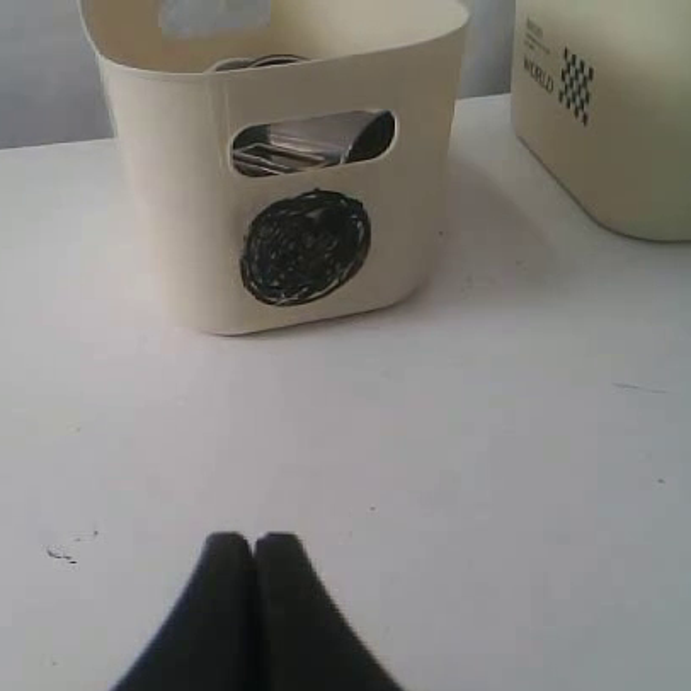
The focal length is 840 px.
distance from the black scribble seen at (x=308, y=242) to the circle bin seen at (x=252, y=254) is roughly twenty-eight millimetres
Width-wise, the black scribble seen at (x=308, y=242) comes in at sixty-six millimetres.
